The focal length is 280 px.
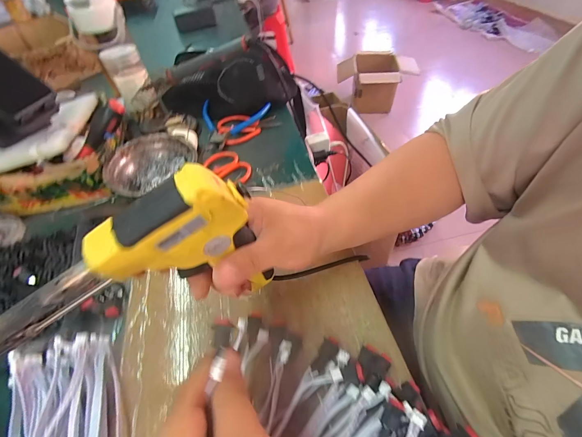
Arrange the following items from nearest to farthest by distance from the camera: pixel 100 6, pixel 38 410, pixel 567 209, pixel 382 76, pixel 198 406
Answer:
1. pixel 198 406
2. pixel 567 209
3. pixel 38 410
4. pixel 100 6
5. pixel 382 76

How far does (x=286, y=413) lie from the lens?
0.229m

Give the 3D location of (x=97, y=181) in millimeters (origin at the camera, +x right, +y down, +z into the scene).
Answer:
(-277, -53, 402)

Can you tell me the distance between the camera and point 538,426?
20.6 cm

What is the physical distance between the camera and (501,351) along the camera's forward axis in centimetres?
24.2

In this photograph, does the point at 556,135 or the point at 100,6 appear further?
the point at 100,6

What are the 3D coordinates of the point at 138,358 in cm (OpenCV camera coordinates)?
(-14.8, 13.5, 27.2)

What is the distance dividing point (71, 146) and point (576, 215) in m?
0.541

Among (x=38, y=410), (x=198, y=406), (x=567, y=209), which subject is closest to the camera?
(x=198, y=406)

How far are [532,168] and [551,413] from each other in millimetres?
188

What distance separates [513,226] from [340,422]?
236 millimetres

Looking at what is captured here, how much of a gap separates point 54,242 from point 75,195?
85 millimetres

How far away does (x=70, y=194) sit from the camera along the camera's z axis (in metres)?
0.405

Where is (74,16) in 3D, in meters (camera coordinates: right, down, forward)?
(-0.373, -0.348, 0.485)

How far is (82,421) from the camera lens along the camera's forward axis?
233mm

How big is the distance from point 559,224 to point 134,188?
492mm

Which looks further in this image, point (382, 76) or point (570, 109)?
point (382, 76)

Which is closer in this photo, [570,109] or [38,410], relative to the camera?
[570,109]

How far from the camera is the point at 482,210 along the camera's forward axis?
12.92 inches

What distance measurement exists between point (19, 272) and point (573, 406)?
0.533 metres

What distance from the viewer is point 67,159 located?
1.248 ft

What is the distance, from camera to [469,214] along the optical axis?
1.128 feet

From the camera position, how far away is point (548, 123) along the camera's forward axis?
0.221 m
